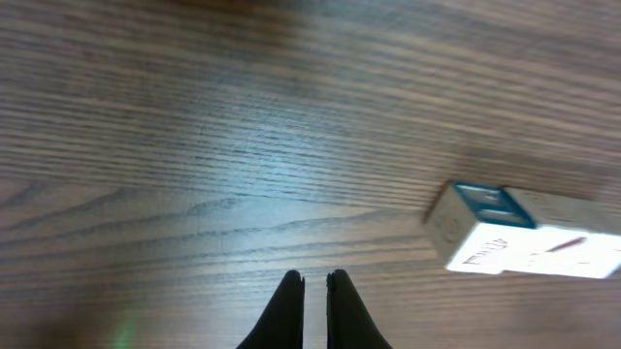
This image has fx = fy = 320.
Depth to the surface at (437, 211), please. 15.7 centimetres
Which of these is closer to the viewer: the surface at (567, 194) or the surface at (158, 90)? The surface at (158, 90)
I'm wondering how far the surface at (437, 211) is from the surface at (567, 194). 7.5 centimetres
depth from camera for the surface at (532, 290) 21.7 centimetres
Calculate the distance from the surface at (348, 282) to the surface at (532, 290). 20.2 centimetres
